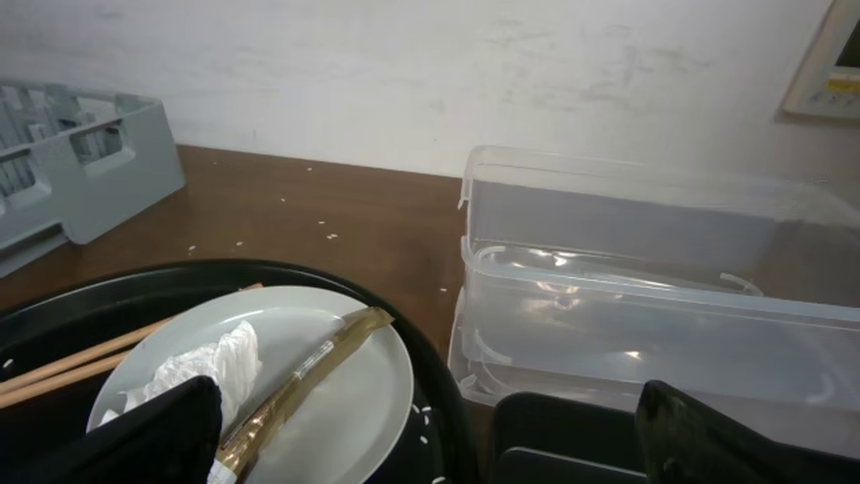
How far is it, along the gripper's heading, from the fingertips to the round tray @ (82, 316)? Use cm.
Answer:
20.8
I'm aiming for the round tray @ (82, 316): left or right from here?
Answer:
left
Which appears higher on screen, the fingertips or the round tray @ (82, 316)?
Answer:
the round tray @ (82, 316)
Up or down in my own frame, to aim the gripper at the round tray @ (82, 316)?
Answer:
down
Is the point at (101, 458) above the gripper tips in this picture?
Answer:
no
